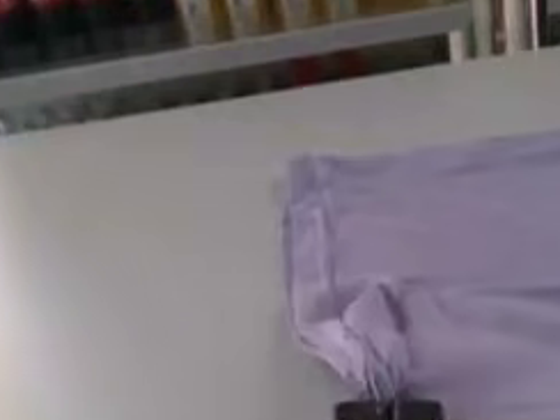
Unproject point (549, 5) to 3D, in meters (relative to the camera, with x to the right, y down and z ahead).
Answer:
(0.410, -0.310, 1.115)

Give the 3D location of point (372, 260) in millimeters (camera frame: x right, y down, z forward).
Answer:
(46, 25, 364)

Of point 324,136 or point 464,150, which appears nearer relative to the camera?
point 464,150

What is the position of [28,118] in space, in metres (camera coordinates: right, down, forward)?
(-0.462, -0.169, 1.445)

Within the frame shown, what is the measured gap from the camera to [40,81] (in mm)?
1173

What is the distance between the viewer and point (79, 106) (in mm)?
1403

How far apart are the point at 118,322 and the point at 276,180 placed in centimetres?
16.1

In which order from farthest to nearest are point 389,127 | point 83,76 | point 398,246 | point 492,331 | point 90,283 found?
point 83,76, point 389,127, point 90,283, point 398,246, point 492,331

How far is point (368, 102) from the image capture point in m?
0.59

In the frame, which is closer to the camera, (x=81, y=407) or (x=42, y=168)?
(x=81, y=407)

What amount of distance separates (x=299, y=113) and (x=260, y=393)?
32.5cm

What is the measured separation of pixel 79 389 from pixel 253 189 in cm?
19.3

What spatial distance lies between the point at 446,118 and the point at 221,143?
168 millimetres

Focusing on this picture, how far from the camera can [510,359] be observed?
10.76 inches

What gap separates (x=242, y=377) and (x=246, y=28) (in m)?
0.90

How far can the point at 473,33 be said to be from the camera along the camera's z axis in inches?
45.24

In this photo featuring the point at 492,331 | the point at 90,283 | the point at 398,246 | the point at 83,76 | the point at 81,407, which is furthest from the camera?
the point at 83,76

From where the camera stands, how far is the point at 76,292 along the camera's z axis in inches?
16.33

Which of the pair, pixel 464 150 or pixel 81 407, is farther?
pixel 464 150

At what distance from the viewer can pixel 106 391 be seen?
1.090 feet

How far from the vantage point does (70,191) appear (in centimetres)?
54.2

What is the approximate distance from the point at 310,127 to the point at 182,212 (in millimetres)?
136

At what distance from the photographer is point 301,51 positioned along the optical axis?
1.16 m
